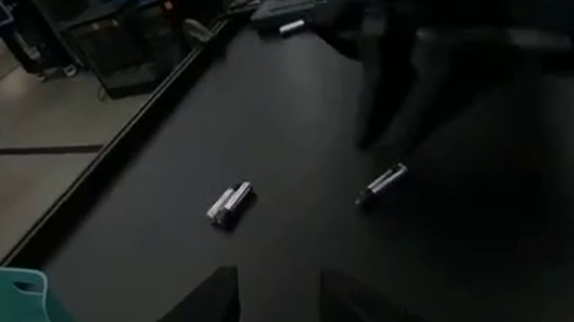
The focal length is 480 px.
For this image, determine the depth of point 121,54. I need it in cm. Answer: Roughly 288.9 centimetres from the viewpoint.
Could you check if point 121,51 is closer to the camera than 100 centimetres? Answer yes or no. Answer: No.
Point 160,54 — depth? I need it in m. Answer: Approximately 2.819 metres.
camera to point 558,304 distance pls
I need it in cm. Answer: The camera is 24.8 centimetres from point 558,304.
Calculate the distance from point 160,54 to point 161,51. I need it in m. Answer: My estimate is 0.037 metres.
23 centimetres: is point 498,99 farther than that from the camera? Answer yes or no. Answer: Yes.
